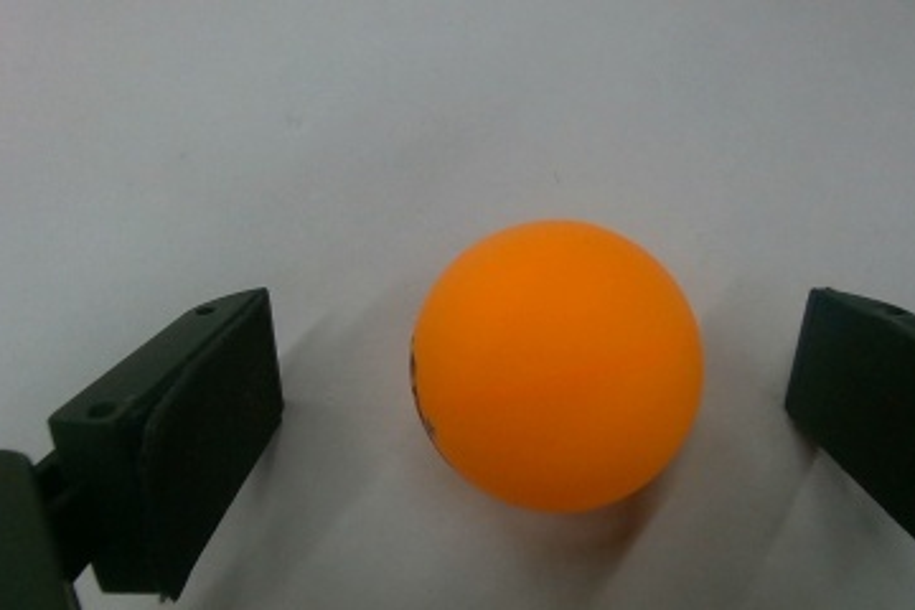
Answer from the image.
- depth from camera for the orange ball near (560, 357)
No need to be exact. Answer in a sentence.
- The camera sees the orange ball near (560, 357) at a depth of 6 centimeters.
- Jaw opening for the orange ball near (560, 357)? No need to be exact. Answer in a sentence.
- The orange ball near (560, 357) has a width of 4 centimeters.
